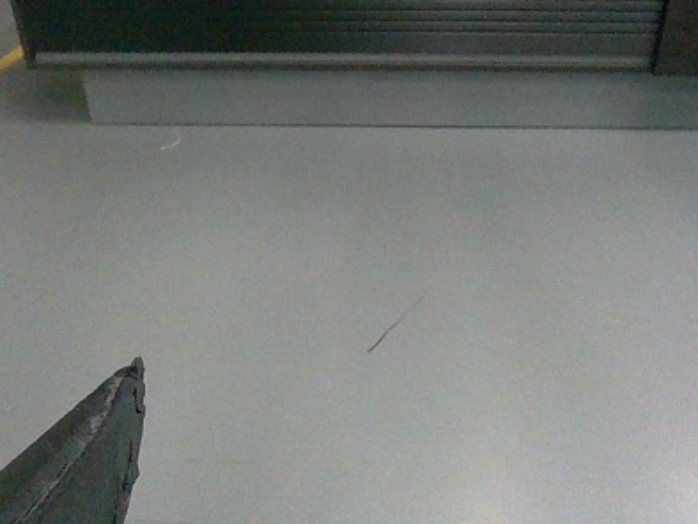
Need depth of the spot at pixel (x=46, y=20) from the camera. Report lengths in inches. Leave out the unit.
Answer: 58.2
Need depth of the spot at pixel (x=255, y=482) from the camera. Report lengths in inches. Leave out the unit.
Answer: 32.4
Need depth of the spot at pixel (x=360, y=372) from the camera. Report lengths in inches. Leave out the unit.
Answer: 38.1
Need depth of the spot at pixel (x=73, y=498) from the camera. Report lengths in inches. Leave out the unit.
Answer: 3.2
